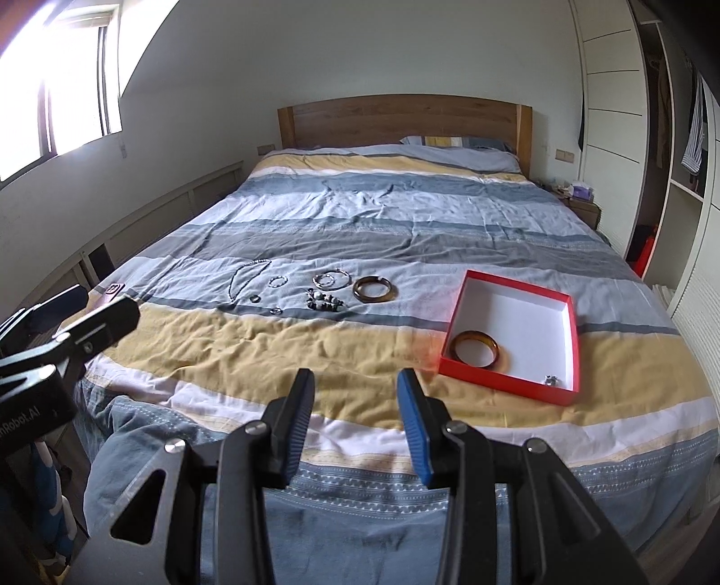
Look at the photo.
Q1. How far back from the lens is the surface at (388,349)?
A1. approximately 0.389 meters

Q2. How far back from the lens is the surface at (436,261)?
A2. approximately 0.580 meters

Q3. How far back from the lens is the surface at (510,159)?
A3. approximately 1.351 meters

